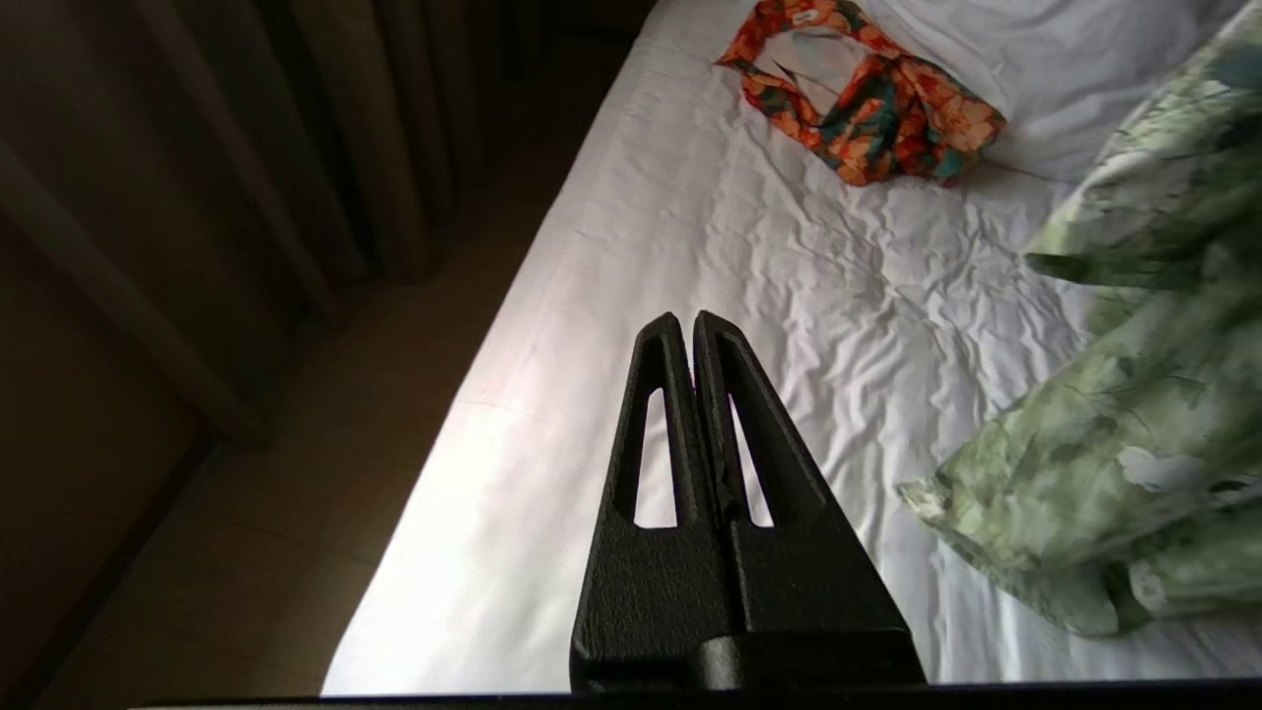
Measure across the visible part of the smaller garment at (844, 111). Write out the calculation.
Real span ≈ 19.7 cm
Endpoints: (814, 152), (896, 44)
Apparent span = √((896 - 814)² + (152 - 44)²) = 136 px
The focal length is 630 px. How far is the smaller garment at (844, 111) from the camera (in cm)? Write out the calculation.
Distance = focal length × real span / apparent span = 630 × 19.7 / 136 = 91.3 cm
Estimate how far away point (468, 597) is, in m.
0.599
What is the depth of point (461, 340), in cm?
149.4
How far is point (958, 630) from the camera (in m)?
0.615
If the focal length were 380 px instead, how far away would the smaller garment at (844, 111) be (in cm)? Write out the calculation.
Distance = focal length × real span / apparent span = 380 × 19.7 / 136 = 55.0 cm
